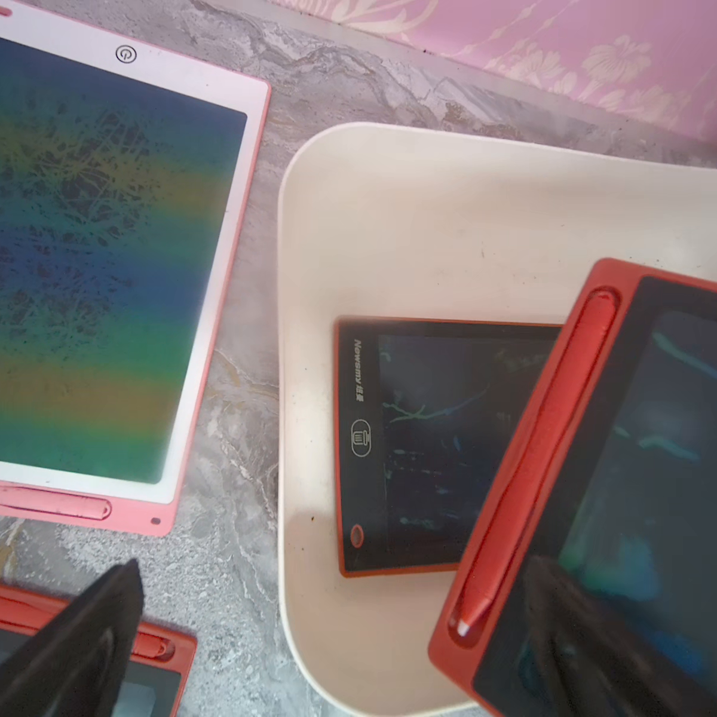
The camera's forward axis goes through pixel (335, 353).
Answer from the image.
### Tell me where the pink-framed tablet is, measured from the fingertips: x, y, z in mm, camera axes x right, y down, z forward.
(-179, -33, 121)

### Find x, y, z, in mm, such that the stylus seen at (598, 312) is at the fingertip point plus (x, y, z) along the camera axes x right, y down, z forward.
(91, -63, 43)

